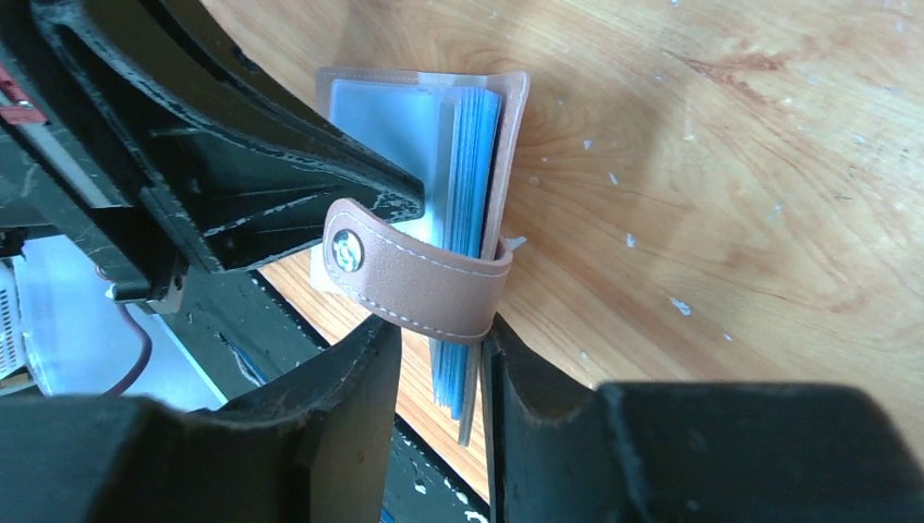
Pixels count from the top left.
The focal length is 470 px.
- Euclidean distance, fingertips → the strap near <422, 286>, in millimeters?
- 40 mm.
